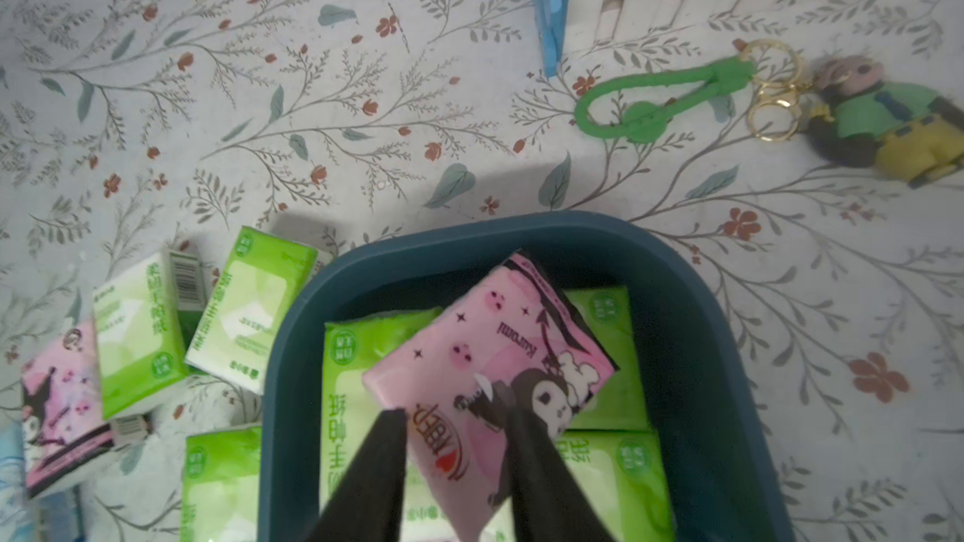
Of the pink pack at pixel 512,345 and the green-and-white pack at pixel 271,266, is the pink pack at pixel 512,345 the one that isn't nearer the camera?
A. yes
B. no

B

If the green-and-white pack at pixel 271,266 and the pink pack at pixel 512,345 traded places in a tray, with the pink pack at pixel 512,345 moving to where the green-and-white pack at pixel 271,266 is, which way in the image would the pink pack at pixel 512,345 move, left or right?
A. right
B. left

B

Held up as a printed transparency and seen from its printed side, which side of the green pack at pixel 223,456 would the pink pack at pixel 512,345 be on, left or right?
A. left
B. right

B

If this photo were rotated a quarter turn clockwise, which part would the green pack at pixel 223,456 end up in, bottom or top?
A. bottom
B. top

B

